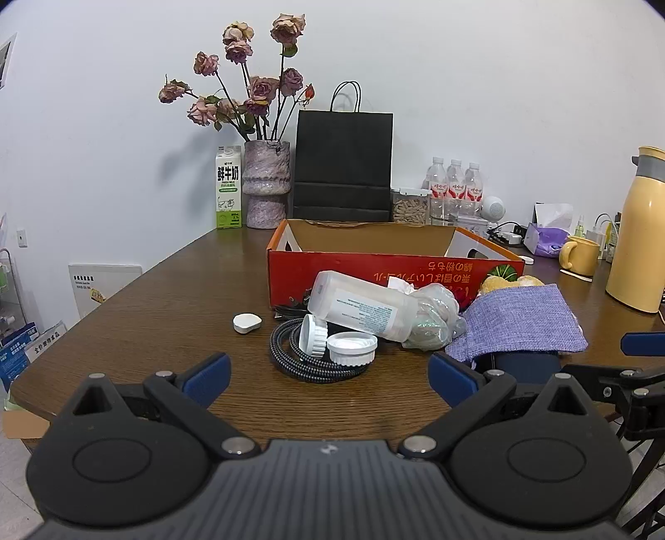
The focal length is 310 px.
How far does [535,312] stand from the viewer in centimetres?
24.3

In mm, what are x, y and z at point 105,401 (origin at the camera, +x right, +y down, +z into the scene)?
(-68, 37, 70)

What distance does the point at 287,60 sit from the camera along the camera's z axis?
0.77 meters

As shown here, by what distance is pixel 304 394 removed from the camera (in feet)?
0.75

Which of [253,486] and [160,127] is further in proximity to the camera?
[160,127]

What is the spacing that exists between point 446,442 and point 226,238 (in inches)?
28.76

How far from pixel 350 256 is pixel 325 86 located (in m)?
0.71

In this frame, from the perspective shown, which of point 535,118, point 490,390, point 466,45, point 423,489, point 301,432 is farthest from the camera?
point 535,118

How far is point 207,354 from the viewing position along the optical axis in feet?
0.89

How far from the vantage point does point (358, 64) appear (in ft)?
2.53

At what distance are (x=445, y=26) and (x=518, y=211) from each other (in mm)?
677

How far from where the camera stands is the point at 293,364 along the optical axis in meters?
0.24

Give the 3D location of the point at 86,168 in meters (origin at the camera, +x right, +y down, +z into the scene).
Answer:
(-0.933, -0.419, 0.859)

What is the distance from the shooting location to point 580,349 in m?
0.20

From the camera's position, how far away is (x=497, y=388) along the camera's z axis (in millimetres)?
82

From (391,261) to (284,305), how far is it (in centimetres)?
12.7

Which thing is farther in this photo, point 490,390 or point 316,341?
point 316,341

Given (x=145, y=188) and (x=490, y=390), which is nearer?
(x=490, y=390)

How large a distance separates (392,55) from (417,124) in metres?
0.24

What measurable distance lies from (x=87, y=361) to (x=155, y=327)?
0.09 meters

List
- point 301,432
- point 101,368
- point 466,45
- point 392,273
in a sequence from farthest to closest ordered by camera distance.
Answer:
point 466,45
point 392,273
point 101,368
point 301,432

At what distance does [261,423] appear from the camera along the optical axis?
197 mm

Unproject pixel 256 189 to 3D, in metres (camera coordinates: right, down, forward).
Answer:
(-0.195, -0.237, 0.787)
